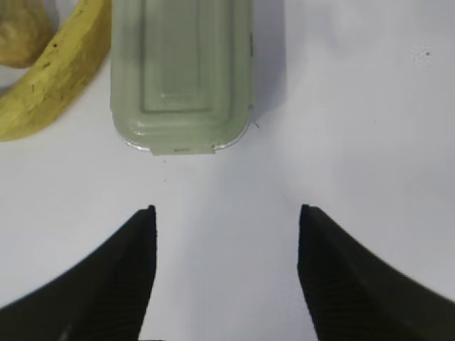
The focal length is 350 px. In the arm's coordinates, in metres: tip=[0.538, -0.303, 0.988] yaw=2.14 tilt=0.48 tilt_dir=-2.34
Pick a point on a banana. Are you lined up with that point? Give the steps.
Banana: at (75, 53)
Spot straight below the gripper: (246, 194)
Gap right in the picture ≈ -0.137 m
Gap up in the picture ≈ 0.116 m
Picture right, in the arm's axes = (cos(yaw), sin(yaw)) = (cos(2.14), sin(2.14)) = (-0.539, 0.842)
Picture up, in the arm's axes = (-sin(yaw), cos(yaw)) = (-0.842, -0.539)
Move = gap right × picture right + gap up × picture up = -0.137 × (-0.539, 0.842) + 0.116 × (-0.842, -0.539) = (-0.024, -0.178) m
Goal = tip + move = (0.538, -0.303) + (-0.024, -0.178) = (0.514, -0.481) m
Length of the move = √((-0.024)² + (-0.178)²) = 0.180 m
Lined up (within 0.02 m)? 0.180 ≥ 0.02, so no
